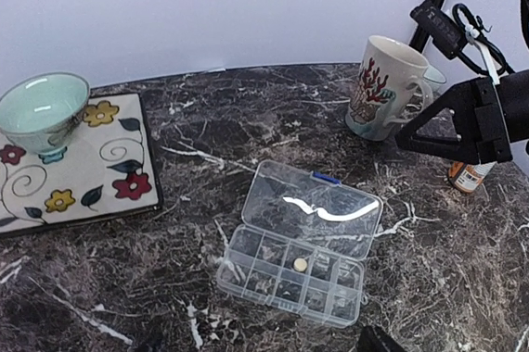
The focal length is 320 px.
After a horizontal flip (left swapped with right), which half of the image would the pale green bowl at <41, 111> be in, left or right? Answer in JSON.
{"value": "right"}

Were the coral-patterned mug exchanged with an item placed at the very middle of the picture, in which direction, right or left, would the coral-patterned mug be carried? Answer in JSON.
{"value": "left"}

